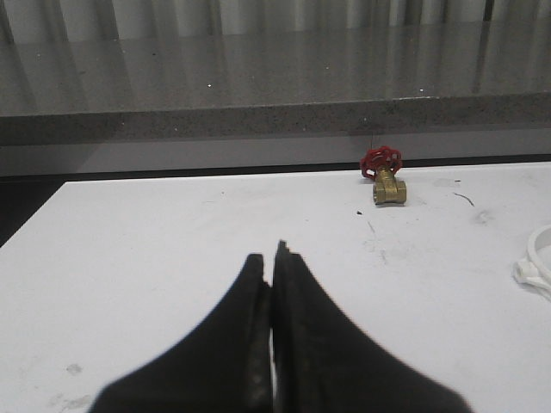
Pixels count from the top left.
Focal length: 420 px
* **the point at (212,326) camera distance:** 82 mm.
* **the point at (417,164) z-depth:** 577 mm.
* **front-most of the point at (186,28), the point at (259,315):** The point at (259,315).
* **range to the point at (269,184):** 549 mm.
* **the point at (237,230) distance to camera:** 460 mm.
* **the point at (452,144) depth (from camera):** 561 mm.
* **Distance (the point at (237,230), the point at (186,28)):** 815 mm.
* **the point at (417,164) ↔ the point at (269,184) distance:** 205 mm.
